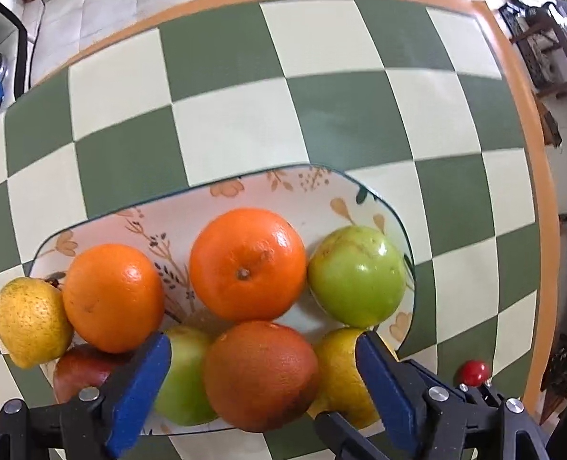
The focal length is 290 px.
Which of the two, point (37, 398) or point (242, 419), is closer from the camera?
point (242, 419)

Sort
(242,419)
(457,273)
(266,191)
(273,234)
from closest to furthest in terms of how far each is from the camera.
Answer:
1. (242,419)
2. (273,234)
3. (266,191)
4. (457,273)

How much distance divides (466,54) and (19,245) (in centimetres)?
43.7

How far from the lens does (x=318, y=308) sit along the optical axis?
188mm

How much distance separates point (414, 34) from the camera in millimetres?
198

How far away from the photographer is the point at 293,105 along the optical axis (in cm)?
18.9

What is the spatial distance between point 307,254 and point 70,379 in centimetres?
16.7

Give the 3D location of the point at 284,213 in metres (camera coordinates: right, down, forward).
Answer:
(0.001, -0.010, 0.179)

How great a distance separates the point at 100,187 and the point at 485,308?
33.6 centimetres

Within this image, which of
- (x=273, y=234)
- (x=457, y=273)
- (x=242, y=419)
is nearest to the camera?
(x=242, y=419)

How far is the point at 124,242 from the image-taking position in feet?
0.542

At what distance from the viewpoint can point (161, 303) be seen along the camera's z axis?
0.491 feet

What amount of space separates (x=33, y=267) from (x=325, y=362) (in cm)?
19.8

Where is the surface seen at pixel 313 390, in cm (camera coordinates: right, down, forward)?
(1.5, 7.4, 12.1)

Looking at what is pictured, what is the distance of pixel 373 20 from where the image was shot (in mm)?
193

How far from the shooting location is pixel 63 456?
6.86 inches

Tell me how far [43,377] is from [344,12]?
1.359 ft

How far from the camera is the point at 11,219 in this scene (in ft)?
0.537

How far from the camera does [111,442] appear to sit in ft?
0.163

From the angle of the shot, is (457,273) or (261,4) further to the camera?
(457,273)

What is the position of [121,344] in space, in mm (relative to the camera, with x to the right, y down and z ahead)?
(-89, 62, 134)

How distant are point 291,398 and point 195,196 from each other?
0.117 m

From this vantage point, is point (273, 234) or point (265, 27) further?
point (265, 27)
